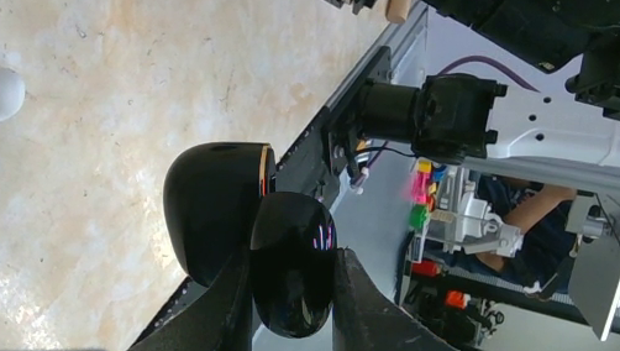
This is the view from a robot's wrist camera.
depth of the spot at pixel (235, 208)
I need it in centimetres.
13.9 cm.

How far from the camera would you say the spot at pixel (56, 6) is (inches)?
8.8 in.

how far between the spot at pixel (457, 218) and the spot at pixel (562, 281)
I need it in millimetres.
489 mm.

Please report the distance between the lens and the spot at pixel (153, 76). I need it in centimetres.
28.7 cm.

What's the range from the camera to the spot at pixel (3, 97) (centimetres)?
19.4 cm.

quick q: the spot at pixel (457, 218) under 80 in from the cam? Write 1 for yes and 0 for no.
1

